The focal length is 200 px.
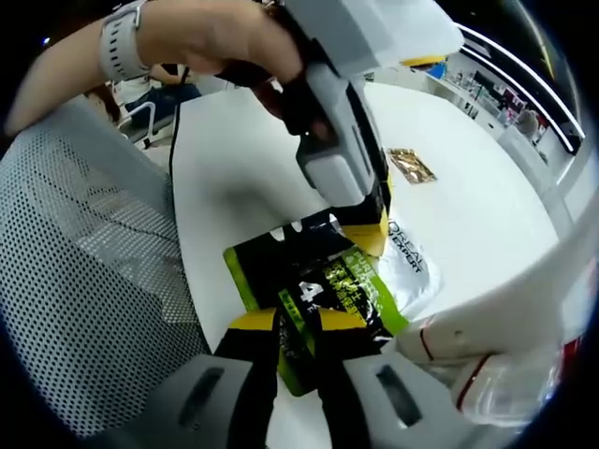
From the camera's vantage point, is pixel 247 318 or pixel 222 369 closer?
pixel 222 369

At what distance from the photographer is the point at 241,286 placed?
0.128m

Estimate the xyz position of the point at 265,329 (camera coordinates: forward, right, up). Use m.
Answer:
(0.082, -0.015, -0.050)

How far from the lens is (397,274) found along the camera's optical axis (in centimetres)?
13.8

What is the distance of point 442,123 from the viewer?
363mm

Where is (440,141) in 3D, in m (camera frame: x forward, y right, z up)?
(0.290, 0.283, 0.163)

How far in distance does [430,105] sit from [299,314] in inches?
27.35

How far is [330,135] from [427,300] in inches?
5.75

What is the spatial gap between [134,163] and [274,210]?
16.5cm

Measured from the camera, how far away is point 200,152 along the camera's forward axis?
0.675 feet

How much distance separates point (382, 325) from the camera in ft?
0.379

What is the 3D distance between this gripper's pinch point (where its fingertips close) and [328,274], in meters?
0.024

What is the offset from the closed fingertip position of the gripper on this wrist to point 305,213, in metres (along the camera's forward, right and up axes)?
(0.039, -0.004, 0.064)

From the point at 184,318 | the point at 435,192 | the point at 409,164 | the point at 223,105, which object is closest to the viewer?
the point at 184,318

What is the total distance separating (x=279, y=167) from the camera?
0.643 ft

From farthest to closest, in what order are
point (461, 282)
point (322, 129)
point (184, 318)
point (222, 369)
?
point (461, 282) > point (184, 318) > point (322, 129) > point (222, 369)

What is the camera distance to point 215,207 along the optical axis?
0.164 metres

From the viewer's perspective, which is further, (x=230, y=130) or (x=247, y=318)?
(x=230, y=130)

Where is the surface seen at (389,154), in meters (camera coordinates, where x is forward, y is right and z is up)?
(0.231, 0.123, 0.092)

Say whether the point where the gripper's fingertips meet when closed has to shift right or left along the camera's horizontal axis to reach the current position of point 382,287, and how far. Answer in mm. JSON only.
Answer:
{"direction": "right", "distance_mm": 51}

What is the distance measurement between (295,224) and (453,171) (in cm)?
27.9

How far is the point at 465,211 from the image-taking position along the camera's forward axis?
0.190 metres

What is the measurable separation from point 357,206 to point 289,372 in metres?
0.109

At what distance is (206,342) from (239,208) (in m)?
0.113

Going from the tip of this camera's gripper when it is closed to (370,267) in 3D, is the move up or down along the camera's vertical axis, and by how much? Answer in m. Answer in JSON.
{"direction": "up", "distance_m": 0.023}

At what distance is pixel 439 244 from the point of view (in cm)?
16.0

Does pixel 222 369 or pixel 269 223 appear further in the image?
pixel 269 223
